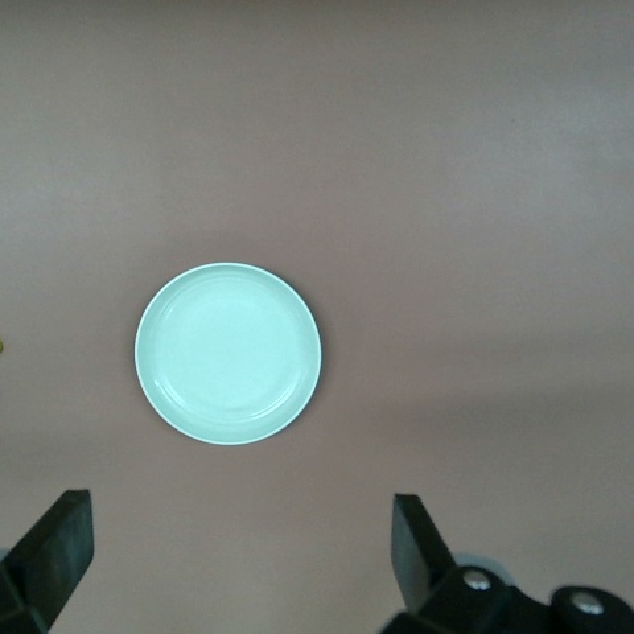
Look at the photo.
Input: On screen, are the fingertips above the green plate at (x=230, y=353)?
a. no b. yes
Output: a. no
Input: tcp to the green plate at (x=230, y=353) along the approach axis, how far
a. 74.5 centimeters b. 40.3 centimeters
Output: b. 40.3 centimeters
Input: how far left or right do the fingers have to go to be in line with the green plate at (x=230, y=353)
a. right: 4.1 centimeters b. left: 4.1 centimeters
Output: b. left: 4.1 centimeters
